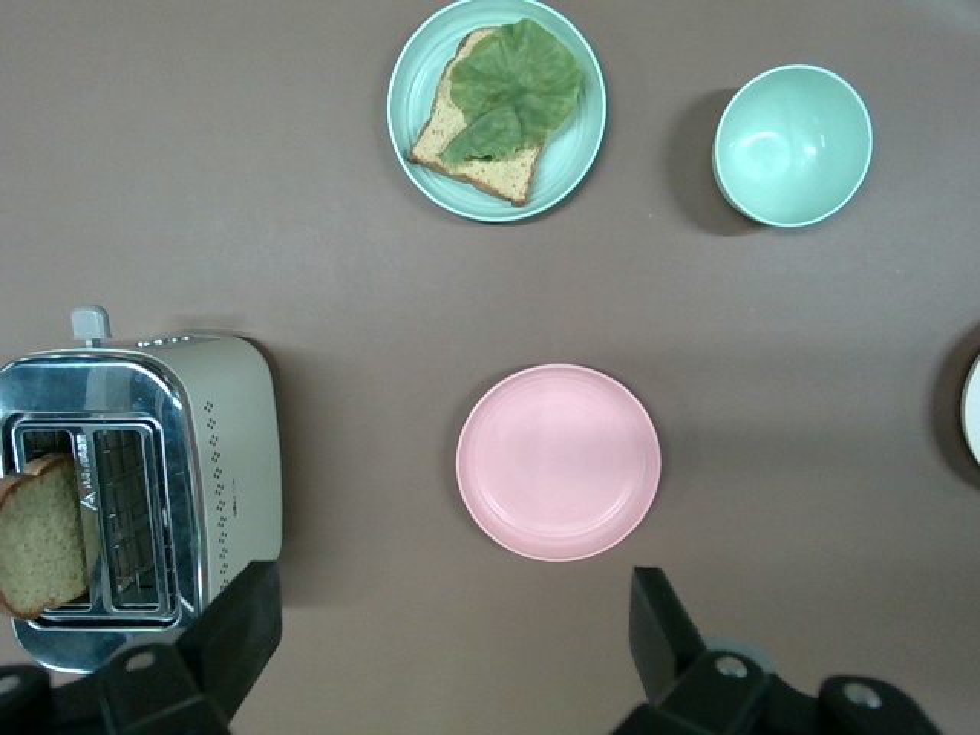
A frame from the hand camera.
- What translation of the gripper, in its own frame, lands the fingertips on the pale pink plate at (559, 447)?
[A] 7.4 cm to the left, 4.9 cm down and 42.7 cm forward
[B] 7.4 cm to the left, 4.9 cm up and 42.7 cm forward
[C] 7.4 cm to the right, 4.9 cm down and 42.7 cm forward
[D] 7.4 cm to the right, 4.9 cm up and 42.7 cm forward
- C
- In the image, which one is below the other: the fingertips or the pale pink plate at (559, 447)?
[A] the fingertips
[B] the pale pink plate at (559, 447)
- A
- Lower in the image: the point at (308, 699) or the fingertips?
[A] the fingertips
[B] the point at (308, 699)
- B
